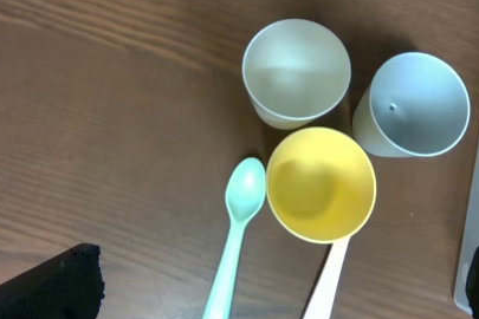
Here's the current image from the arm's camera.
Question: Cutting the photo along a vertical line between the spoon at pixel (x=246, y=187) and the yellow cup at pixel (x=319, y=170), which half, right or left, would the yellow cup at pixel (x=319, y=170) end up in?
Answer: right

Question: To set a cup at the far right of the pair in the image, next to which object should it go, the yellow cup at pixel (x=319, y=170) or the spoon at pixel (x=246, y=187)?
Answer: the yellow cup

